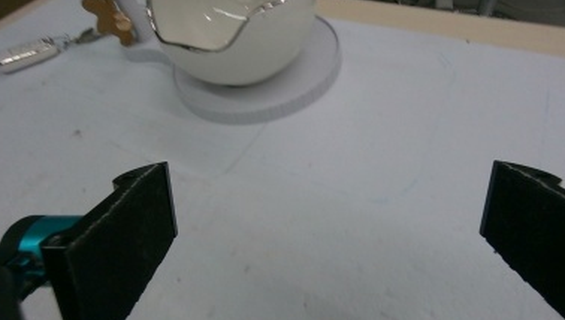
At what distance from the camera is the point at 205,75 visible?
0.858ft

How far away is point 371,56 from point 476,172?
0.151m

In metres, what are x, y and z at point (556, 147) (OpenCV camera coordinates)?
(0.193, -0.009, 0.221)

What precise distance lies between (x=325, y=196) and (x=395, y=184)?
0.050 meters

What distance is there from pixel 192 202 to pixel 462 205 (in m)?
0.188

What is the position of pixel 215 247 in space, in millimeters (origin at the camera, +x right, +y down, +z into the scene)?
(-44, 58, 218)

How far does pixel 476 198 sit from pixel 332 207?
9.4cm

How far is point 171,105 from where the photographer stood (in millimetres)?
314

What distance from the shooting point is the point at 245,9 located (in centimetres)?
31.4

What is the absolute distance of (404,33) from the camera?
32.6cm

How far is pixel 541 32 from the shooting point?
30.9 centimetres

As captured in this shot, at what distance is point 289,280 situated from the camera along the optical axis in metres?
0.197

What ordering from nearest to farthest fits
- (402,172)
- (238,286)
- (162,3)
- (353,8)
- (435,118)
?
(238,286) < (402,172) < (435,118) < (162,3) < (353,8)

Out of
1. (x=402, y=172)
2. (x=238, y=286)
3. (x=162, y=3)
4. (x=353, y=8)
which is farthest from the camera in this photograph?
(x=353, y=8)

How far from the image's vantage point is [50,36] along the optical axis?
0.442 meters

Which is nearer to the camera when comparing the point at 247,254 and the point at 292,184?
the point at 247,254

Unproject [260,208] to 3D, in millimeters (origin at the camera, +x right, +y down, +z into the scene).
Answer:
(-15, 34, 230)

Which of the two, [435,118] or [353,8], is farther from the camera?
[353,8]

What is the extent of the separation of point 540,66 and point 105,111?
400mm

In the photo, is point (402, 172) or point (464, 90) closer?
point (402, 172)

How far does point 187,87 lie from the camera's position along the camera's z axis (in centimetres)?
30.5

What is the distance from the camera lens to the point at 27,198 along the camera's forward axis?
0.271 m

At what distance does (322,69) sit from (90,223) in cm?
25.6
